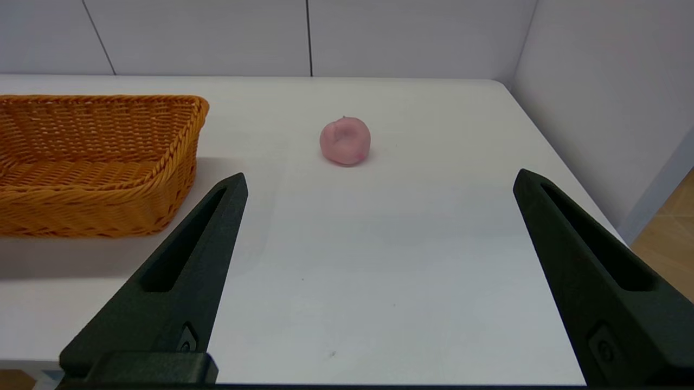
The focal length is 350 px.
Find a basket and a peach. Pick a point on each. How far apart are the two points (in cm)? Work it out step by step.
Basket: at (92, 162), depth: about 45.6 cm
Peach: at (345, 141), depth: about 45.0 cm
Gap across the image: about 33.4 cm
Depth gap = 45.6 - 45.0 = 0.6 cm
Total distance = sqrt(gap across the image^2 + depth gap^2) = sqrt(33.4^2 + 0.6^2) = 33.4 cm
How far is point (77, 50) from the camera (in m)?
0.674
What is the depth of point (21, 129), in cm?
43.3
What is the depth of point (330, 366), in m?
0.258
